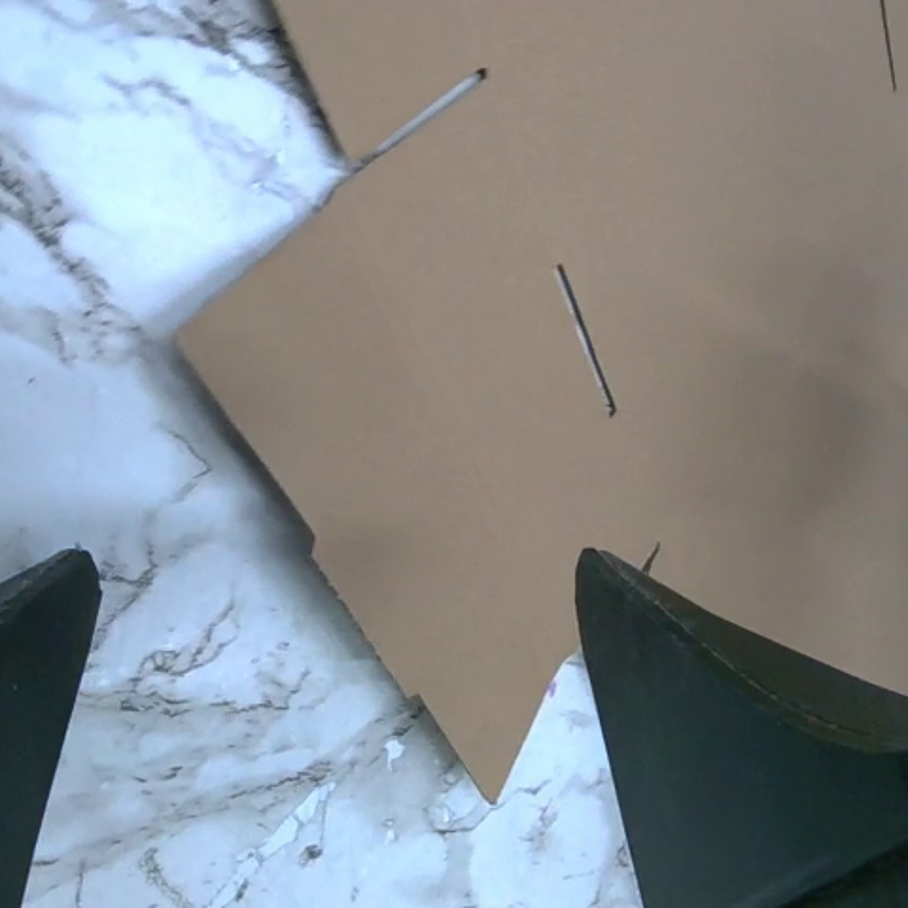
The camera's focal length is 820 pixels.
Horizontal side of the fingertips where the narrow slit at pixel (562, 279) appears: right
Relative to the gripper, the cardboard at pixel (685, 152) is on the right.
